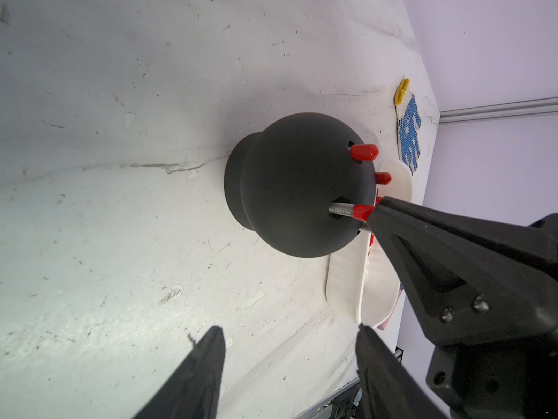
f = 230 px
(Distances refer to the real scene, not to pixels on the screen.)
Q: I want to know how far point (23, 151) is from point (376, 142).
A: 45.0 cm
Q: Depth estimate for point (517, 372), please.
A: 9.1 cm
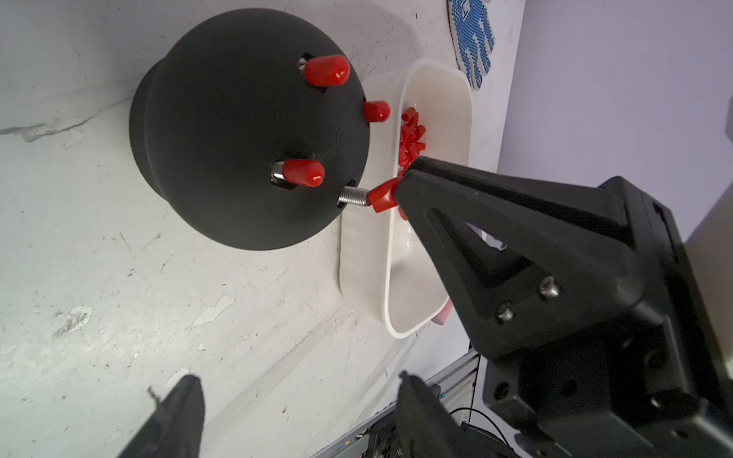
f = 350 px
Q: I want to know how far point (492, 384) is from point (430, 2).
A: 41.6 cm
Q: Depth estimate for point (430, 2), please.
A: 43.0 cm
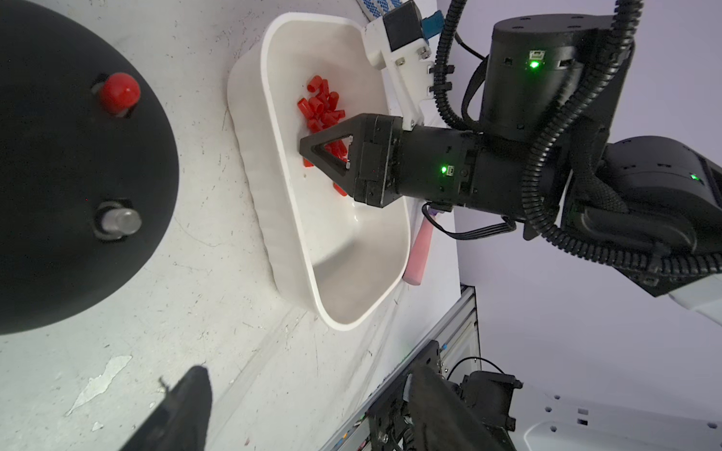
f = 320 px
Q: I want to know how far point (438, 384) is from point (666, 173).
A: 20.0 cm
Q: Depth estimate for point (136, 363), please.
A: 20.5 cm
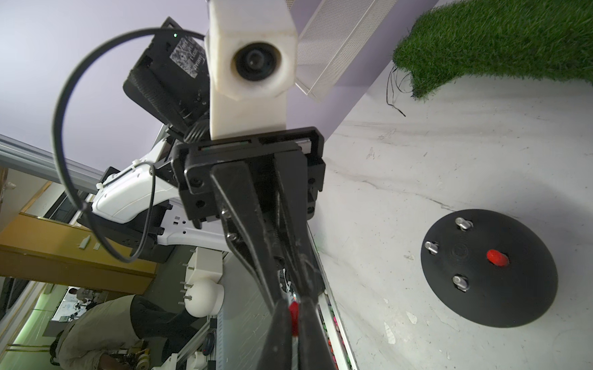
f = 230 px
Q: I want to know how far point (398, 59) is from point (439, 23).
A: 9.0 cm
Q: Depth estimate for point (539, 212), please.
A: 29.4 cm
